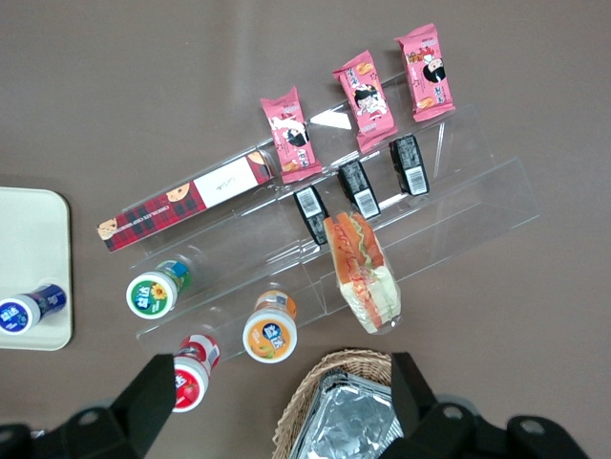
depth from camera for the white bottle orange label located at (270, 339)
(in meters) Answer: 0.373
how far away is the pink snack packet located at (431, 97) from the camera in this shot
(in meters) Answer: 0.503
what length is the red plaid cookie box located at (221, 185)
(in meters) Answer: 0.238
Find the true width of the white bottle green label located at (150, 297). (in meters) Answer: 0.042
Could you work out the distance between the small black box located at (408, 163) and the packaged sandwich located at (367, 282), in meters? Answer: 0.171
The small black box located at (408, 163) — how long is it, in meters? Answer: 0.072
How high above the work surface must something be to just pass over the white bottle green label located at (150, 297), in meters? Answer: 0.170
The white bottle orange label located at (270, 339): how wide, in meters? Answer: 0.044
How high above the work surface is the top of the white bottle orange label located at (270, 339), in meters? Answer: 0.231
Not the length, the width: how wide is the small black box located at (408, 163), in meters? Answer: 0.033
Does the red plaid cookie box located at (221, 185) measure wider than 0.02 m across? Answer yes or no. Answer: Yes.
